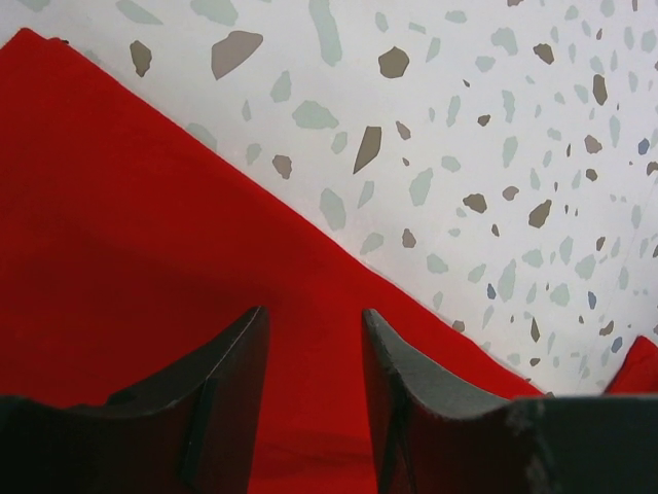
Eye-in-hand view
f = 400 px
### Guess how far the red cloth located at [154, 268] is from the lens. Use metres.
About 0.154 metres.

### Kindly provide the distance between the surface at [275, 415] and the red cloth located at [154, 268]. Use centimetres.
About 8.3 centimetres.

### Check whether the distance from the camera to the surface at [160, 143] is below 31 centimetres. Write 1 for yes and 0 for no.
1

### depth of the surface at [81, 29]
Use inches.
About 5.5 inches.

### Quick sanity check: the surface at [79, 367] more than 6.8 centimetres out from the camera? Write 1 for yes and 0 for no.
1

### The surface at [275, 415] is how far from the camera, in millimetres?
About 179 millimetres.

